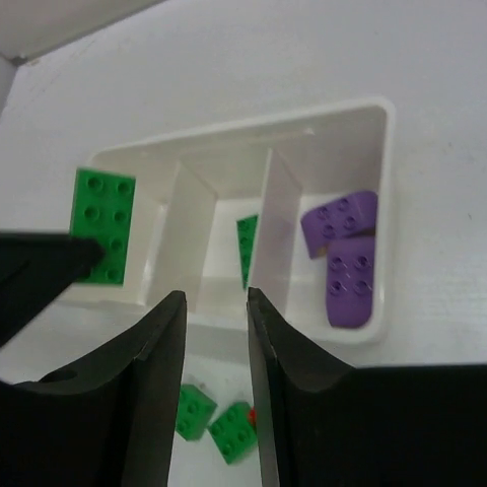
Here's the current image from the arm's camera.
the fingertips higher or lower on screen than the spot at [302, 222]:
lower
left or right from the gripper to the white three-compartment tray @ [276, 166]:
right
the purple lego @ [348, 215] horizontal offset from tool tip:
92 mm right
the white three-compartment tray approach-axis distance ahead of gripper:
154 mm
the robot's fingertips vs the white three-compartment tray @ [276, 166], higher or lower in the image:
lower
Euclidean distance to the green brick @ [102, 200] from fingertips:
100 mm
